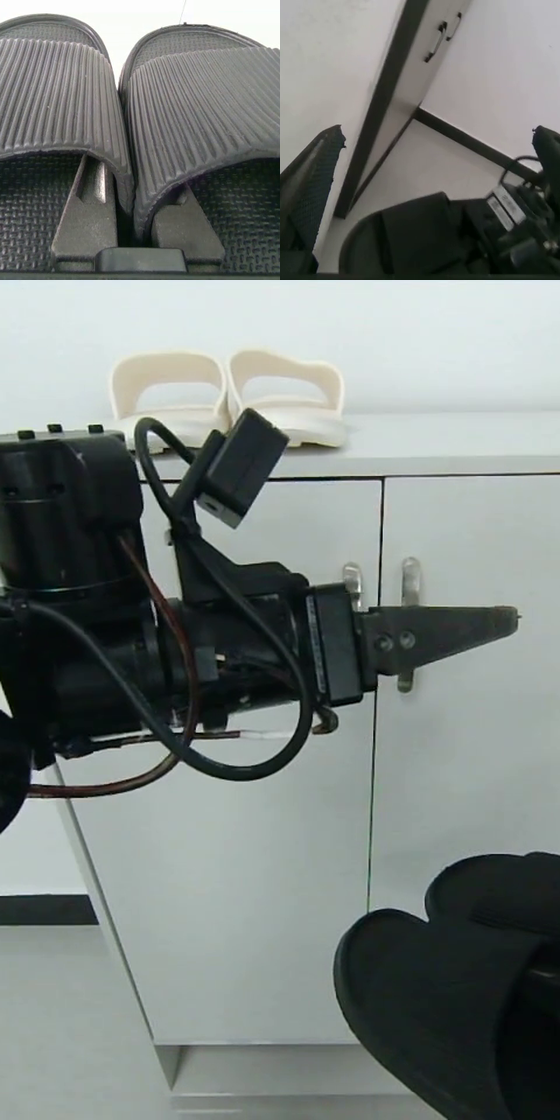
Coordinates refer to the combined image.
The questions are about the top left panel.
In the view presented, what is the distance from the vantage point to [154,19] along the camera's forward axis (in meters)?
0.42

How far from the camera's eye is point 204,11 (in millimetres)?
451

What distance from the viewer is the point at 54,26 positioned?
0.471 ft

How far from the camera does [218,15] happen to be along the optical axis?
445 mm

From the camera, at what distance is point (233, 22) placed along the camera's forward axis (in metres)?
0.44

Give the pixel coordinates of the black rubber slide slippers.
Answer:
(29,101)
